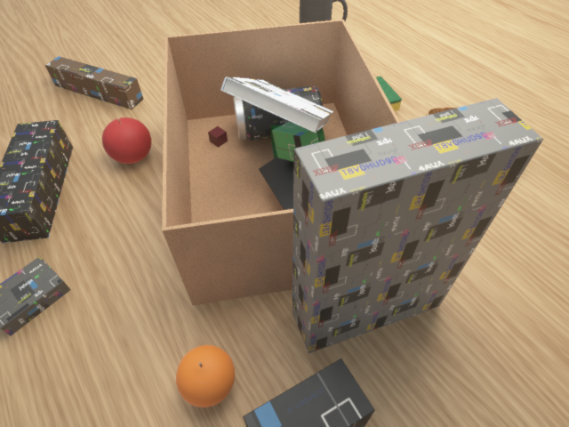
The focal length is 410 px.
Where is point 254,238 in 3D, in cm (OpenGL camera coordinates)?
(-3.3, -2.8, -46.3)

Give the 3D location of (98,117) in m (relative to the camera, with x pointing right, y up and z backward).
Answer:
(-0.367, 0.189, -0.812)

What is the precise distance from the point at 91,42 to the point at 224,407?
914mm

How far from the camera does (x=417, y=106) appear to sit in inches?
32.44

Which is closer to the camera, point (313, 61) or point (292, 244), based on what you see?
point (292, 244)

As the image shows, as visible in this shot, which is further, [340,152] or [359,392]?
[359,392]

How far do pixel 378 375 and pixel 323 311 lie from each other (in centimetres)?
13.5

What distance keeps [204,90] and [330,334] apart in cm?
49.9

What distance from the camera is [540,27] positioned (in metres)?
1.017

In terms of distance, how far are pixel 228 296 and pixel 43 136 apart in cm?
42.2

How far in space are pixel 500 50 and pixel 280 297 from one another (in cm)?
80.7

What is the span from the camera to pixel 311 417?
0.402 metres

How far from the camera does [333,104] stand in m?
0.826

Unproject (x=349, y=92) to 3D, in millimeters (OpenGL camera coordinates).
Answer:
(113, 210, -711)

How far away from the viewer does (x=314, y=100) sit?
70.8 cm

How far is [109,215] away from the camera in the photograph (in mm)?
656

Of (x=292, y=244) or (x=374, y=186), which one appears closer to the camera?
(x=374, y=186)

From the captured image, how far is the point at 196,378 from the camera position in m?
0.438

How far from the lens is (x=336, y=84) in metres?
0.788

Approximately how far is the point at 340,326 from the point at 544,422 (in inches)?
9.85

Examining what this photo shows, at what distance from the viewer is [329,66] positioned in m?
0.762

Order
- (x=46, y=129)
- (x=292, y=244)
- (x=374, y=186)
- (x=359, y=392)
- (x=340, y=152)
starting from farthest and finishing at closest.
(x=46, y=129) → (x=292, y=244) → (x=359, y=392) → (x=340, y=152) → (x=374, y=186)

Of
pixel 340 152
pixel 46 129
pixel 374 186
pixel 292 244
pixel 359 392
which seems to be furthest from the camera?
pixel 46 129
